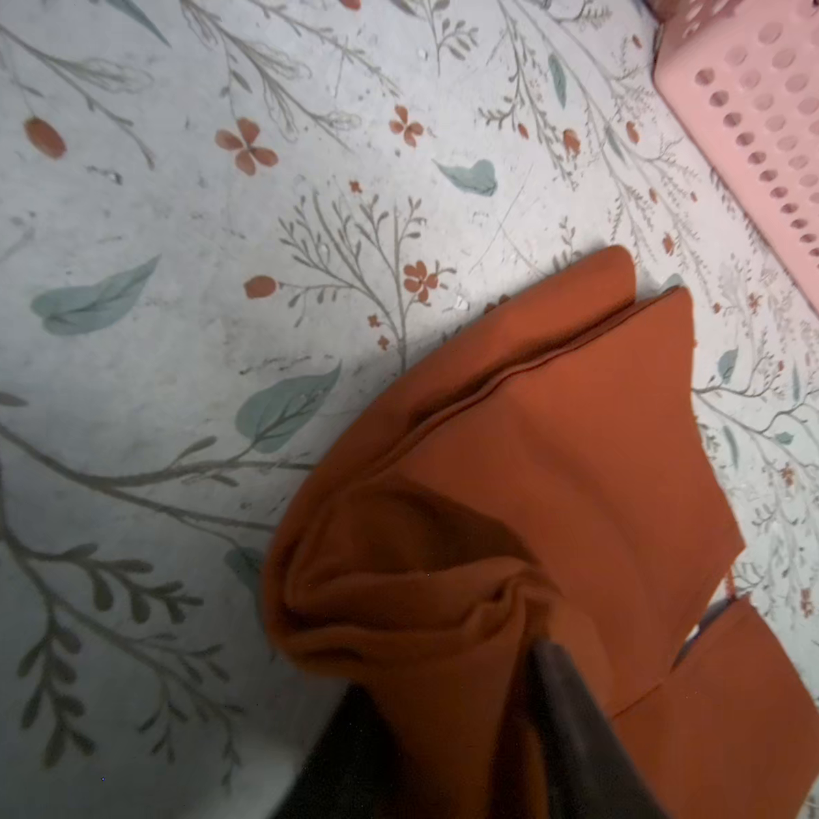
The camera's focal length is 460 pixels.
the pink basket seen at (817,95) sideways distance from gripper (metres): right 0.18
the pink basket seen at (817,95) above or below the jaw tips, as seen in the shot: above
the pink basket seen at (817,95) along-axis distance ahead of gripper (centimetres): 21
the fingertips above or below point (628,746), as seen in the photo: above
